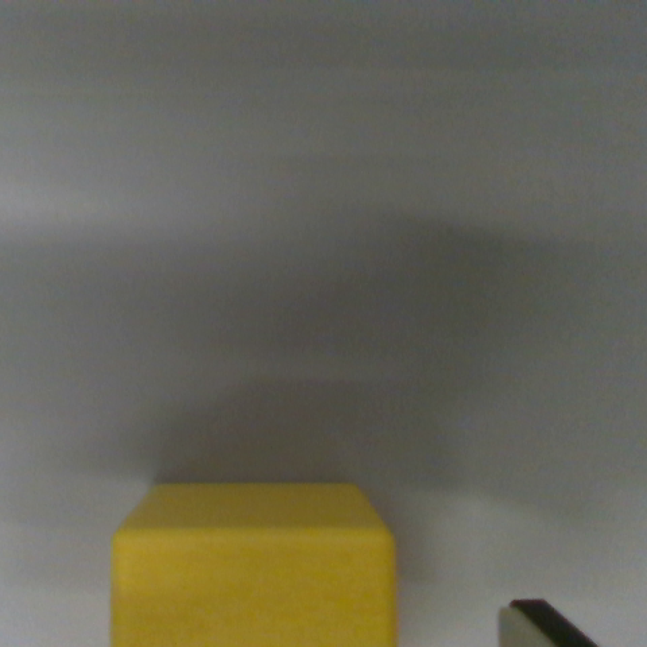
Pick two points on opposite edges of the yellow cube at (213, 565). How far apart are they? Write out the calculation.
Real size ≈ 4.3 cm
Edges: (112, 565), (394, 565)
Apparent size = 394 - 112 = 282 px
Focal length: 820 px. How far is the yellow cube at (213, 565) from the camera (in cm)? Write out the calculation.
Depth = focal length × real size / apparent size = 820 × 4.3 / 282 = 12.5 cm
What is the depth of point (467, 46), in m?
0.163
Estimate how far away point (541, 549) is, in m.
0.166
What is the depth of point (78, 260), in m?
0.167
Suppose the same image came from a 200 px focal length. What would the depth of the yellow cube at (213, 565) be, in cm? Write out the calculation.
Depth = focal length × real size / apparent size = 200 × 4.3 / 282 = 3.0 cm
